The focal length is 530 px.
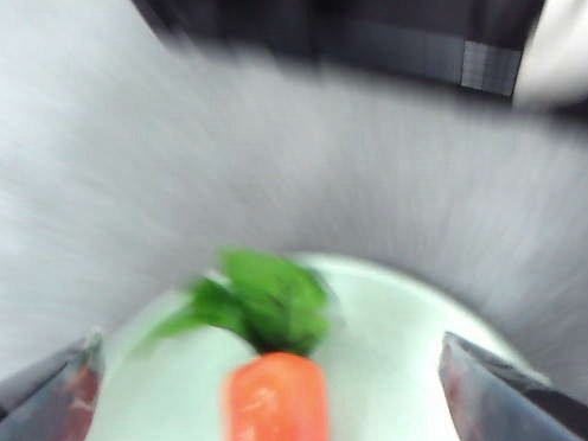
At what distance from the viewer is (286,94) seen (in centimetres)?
28.2

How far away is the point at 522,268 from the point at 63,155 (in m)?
0.248

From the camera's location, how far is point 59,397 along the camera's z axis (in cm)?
10.3

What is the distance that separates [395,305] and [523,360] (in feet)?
0.171

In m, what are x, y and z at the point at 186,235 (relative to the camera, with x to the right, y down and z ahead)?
(-0.054, 0.007, 0.267)

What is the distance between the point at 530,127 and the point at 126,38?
23.4 centimetres

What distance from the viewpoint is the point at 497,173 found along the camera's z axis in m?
0.238

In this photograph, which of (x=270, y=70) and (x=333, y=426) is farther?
(x=270, y=70)

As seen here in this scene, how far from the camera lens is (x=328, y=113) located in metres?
0.271

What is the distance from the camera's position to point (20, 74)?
13.47 inches

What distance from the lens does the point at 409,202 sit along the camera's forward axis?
9.59 inches

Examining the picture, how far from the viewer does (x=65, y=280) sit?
27.5 cm

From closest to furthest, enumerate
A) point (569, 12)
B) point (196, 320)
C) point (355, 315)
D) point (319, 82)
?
1. point (569, 12)
2. point (196, 320)
3. point (355, 315)
4. point (319, 82)

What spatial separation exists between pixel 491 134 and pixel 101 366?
194 millimetres

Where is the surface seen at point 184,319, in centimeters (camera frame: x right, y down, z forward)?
(-4.4, 4.0, 21.1)

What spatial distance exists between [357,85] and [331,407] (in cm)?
15.5

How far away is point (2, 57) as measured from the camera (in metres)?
0.352

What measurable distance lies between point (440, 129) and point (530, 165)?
0.042 metres

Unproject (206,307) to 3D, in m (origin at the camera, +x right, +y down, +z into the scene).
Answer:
(-0.035, 0.035, 0.210)

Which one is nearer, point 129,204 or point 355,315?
point 355,315

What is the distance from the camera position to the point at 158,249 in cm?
26.8

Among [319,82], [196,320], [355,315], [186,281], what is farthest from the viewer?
[319,82]

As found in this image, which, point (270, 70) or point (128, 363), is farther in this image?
point (270, 70)
